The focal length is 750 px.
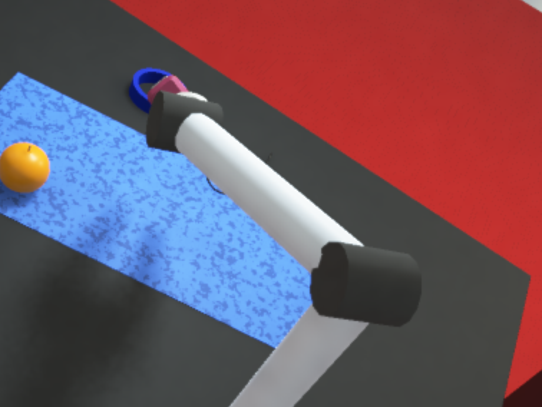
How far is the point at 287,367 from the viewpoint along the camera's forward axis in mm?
567

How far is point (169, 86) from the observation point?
0.801 m

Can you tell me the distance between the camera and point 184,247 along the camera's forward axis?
1004 mm

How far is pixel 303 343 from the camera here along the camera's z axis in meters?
0.548

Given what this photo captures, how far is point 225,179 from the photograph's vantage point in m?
0.601

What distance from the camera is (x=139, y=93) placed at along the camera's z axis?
45.41 inches

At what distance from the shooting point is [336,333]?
0.528 meters

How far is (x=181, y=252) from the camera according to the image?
99.4cm

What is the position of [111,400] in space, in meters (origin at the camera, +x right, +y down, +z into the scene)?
(-0.174, 0.215, 0.804)

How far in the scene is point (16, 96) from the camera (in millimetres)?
1063
